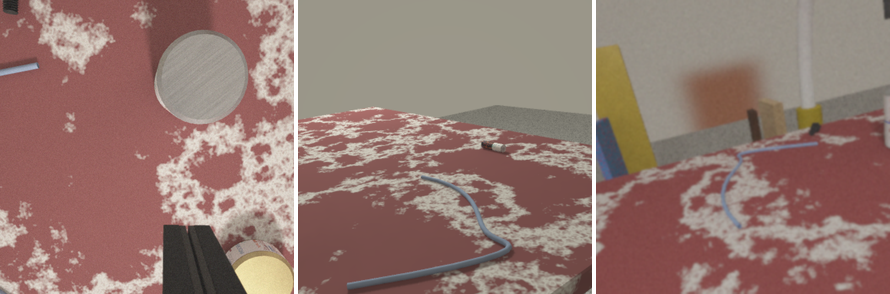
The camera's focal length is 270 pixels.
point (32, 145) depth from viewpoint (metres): 0.34
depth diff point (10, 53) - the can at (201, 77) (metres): 0.10
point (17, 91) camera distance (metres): 0.32
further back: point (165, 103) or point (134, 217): point (134, 217)
